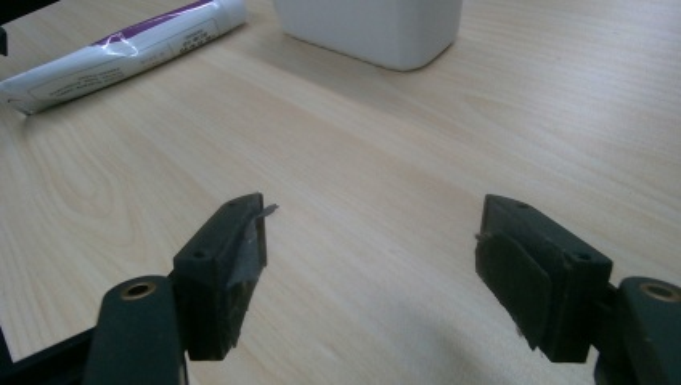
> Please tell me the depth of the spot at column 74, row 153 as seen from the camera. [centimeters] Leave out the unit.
24.2
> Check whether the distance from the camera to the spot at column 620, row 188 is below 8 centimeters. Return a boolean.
False
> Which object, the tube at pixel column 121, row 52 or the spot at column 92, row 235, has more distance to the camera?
tube at pixel column 121, row 52
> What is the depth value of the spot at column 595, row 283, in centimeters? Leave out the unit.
6.6
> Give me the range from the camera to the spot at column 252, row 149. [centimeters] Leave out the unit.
21.6
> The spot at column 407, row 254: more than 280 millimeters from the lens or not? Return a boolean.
False
